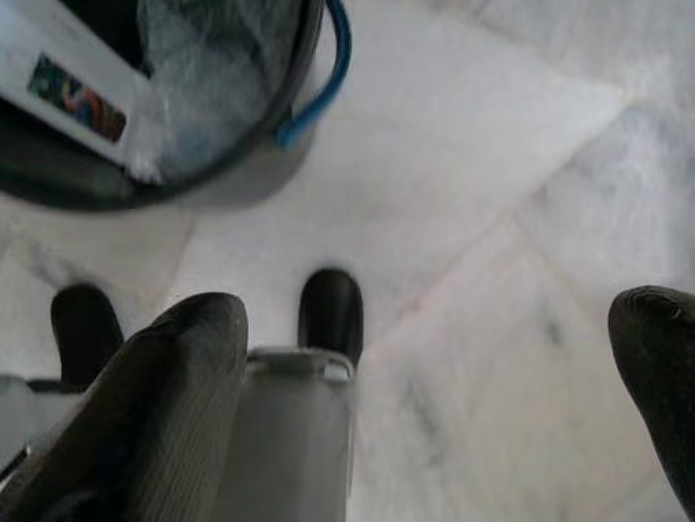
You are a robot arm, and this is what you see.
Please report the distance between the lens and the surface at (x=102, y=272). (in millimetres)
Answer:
632
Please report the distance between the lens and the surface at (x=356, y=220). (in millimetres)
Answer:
616
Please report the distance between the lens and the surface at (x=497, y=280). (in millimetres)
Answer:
608
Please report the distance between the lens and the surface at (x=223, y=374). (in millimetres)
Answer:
84
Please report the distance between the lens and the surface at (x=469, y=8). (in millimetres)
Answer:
610
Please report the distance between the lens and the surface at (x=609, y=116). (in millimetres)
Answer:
604
